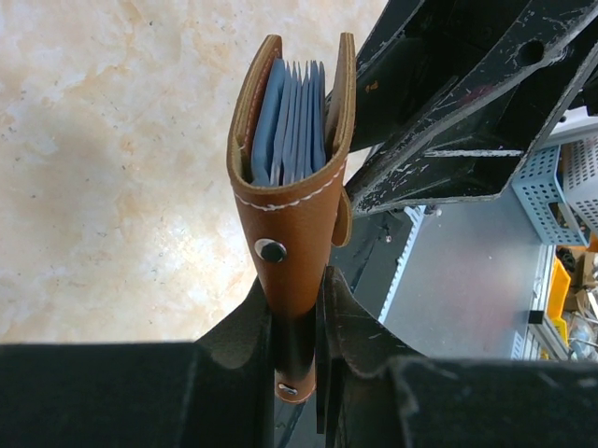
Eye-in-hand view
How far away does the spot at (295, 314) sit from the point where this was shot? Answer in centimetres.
10.0 centimetres from the camera.
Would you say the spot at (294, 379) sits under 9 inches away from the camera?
Yes
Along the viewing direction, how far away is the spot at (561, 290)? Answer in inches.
That's 49.7 inches.
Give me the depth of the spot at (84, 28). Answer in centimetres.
Roughly 30.3 centimetres.
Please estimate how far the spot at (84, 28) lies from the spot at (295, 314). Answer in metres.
About 0.310 metres apart.
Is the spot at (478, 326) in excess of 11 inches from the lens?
Yes
